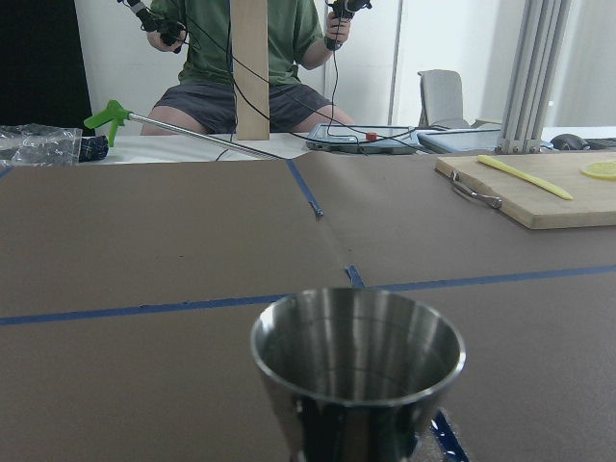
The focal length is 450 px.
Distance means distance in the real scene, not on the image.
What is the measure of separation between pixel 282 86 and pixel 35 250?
132.2cm

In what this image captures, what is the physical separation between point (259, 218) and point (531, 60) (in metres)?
0.51

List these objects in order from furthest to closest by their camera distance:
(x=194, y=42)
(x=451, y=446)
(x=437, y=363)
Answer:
(x=194, y=42) → (x=451, y=446) → (x=437, y=363)

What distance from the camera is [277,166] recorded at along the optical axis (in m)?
0.67

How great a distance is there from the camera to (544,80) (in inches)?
27.67

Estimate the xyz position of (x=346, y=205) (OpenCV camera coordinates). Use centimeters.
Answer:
(4.4, -3.3, 52.8)

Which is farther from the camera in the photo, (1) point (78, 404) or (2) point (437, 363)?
(1) point (78, 404)

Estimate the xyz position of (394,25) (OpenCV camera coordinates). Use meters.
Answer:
(0.483, -1.175, 2.525)

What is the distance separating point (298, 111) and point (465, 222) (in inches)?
45.74

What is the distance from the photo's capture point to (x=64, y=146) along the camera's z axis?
35.62 inches

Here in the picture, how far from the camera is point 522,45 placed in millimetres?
681

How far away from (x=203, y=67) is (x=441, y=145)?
36.54 inches

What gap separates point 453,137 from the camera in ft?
4.05

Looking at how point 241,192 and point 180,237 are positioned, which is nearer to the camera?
point 180,237

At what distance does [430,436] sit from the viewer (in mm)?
228

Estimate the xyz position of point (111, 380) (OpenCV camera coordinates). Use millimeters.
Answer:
(-115, 86, 261)

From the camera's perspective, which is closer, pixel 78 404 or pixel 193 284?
pixel 78 404

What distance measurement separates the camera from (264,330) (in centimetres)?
18.6

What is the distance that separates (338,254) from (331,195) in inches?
6.37

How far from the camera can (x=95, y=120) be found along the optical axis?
119.2 cm

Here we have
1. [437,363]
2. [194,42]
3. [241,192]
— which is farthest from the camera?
[194,42]

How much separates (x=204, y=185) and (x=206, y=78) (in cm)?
114.2

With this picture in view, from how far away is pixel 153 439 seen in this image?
22.4 cm
